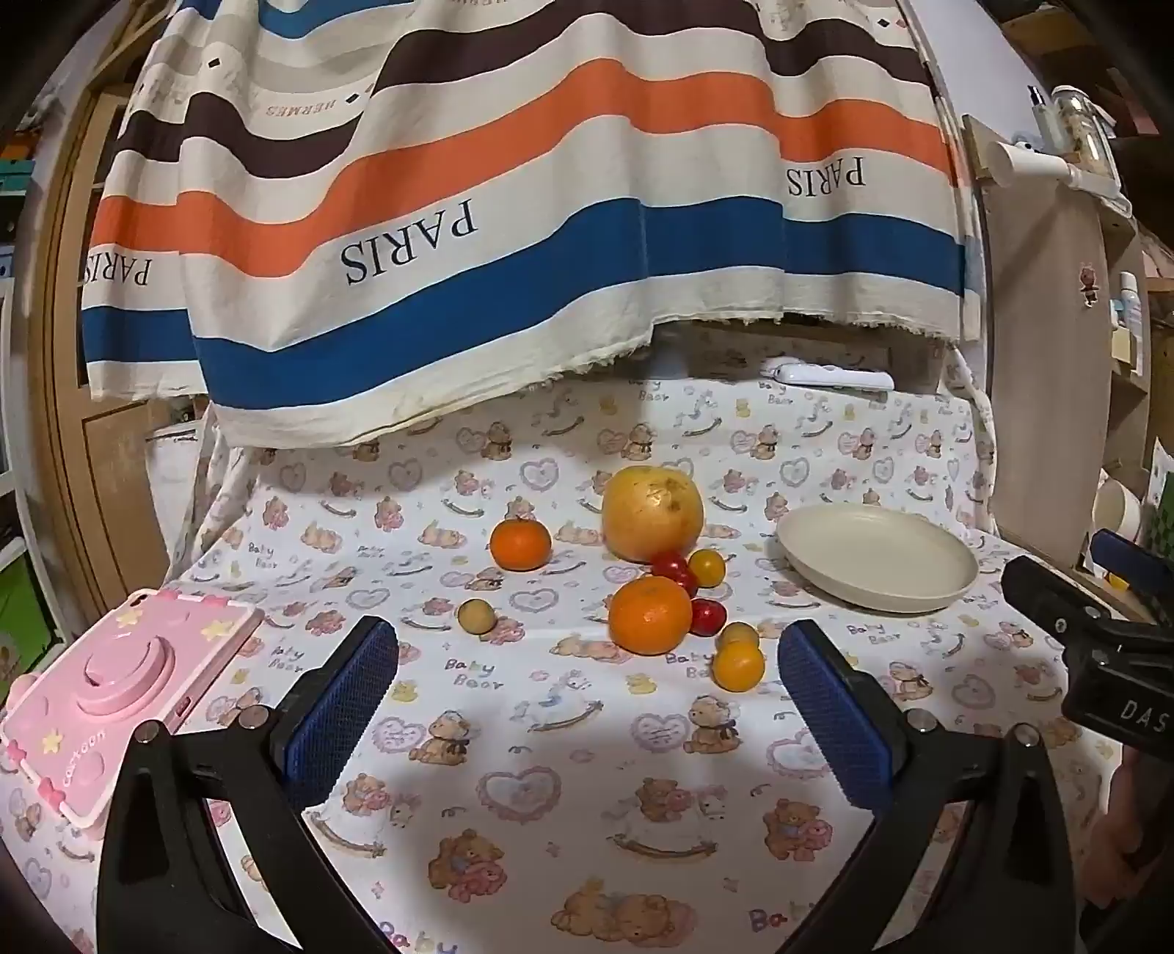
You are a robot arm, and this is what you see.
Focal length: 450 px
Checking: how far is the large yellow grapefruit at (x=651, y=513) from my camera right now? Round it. Roughly 0.35 m.
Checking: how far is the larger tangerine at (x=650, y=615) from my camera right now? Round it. Roughly 0.25 m.
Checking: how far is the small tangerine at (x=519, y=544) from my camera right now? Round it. Roughly 0.36 m.
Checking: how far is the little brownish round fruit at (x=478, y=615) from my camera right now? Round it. Roughly 0.28 m.
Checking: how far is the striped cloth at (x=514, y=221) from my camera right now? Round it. Roughly 0.31 m.
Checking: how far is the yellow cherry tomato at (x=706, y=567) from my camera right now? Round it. Roughly 0.33 m.
